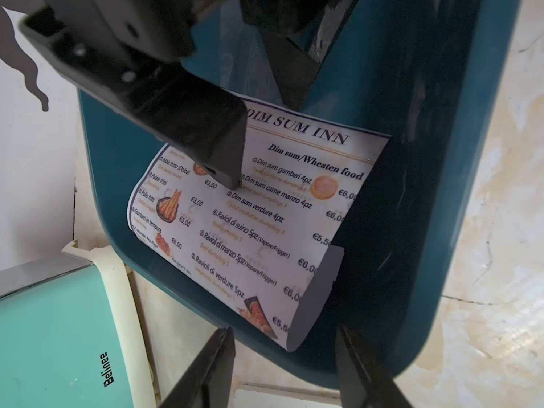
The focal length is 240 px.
Say the robot moves its gripper 50 mm forward in the direction it's pointing. Would the fingertips end up short of where they'd be level with the curled menu?
A: No
B: Yes
A
Which direction on screen, down or up, brings the dark teal tub located at (408, 80) to the curled menu?
A: up
B: down
B
With the dark teal tub located at (408, 80) as the goal, is the required motion of the curled menu to the left or to the right in the image?
A: left
B: right
B
